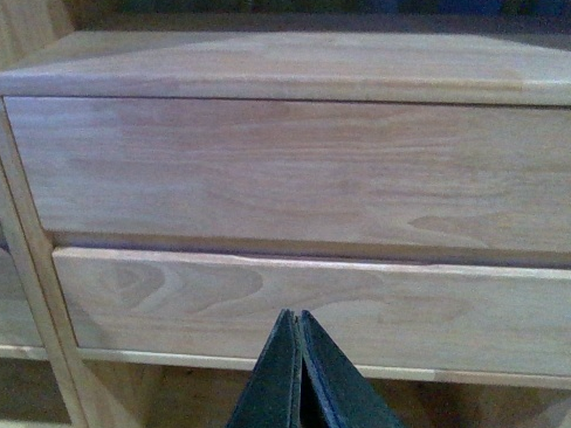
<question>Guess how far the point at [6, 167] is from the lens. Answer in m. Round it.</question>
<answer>0.39</answer>
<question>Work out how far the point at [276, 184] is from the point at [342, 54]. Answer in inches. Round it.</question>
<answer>5</answer>
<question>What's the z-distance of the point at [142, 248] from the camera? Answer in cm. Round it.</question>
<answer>44</answer>
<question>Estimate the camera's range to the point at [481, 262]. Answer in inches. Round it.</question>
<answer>17</answer>
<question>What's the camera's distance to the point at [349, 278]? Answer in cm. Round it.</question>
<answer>44</answer>
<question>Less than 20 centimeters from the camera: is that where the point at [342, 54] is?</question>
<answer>No.</answer>
